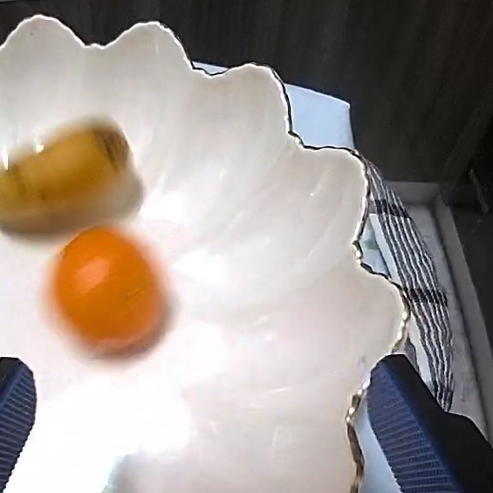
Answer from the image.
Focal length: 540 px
(1) What depth would a depth sensor at the camera report for the orange @ (107, 296)?
Solution: Looks like 19 centimeters.
(2) What's the grasp width for the orange @ (107, 296)?
Solution: It measures about 5 centimeters.
(3) Let me check the distance from the white scalloped bowl @ (171, 469) to the orange @ (107, 296).
Solution: It comes to 7 centimeters.
(4) How far does the white scalloped bowl lie from the point of view of this shot?
Solution: It's 18 centimeters away.
